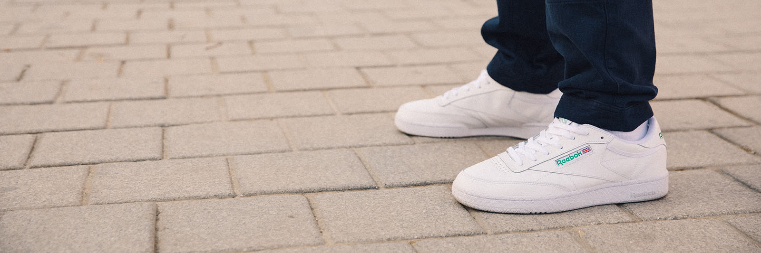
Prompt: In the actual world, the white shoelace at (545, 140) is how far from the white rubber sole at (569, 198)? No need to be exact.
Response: I get 8 cm.

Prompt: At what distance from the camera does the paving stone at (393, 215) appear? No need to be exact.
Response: It's roughly 114 cm from the lens.

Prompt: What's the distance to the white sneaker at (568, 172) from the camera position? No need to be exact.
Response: It's 116 cm away.

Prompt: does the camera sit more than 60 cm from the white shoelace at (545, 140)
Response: yes

